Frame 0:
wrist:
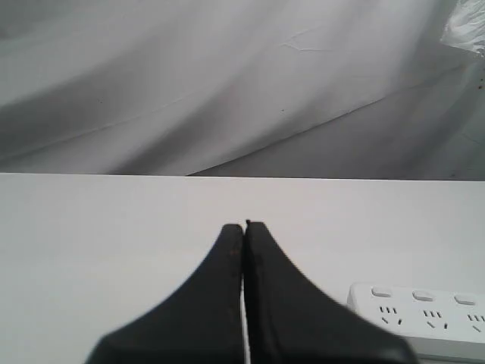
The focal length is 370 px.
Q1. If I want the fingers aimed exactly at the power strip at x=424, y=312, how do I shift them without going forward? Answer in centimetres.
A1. Right: 17.3 cm, then down: 18.6 cm

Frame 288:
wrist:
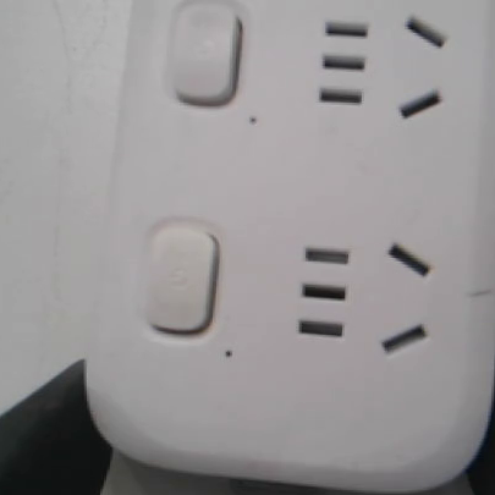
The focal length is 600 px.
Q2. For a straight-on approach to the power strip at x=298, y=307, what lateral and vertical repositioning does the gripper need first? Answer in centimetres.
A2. Right: 0.1 cm, then up: 3.0 cm

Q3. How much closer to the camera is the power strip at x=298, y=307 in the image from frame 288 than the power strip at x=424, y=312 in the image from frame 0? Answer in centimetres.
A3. 26.0 cm

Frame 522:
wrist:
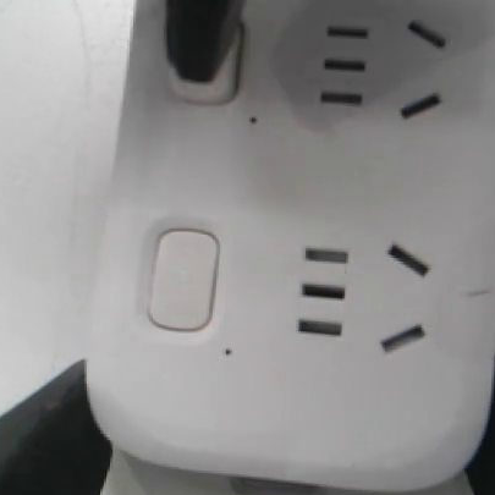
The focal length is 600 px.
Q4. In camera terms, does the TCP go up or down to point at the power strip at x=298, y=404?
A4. Up

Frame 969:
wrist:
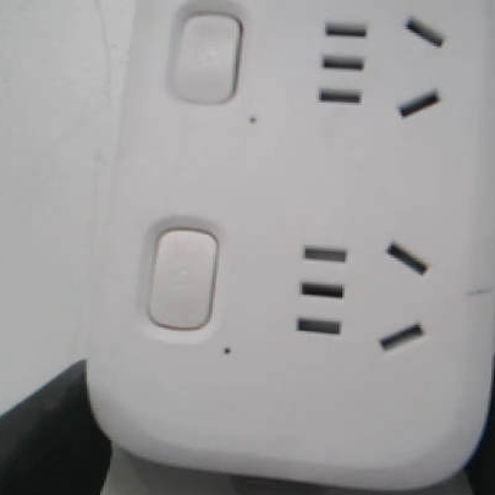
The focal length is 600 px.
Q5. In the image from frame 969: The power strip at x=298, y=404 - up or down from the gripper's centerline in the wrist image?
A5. Up

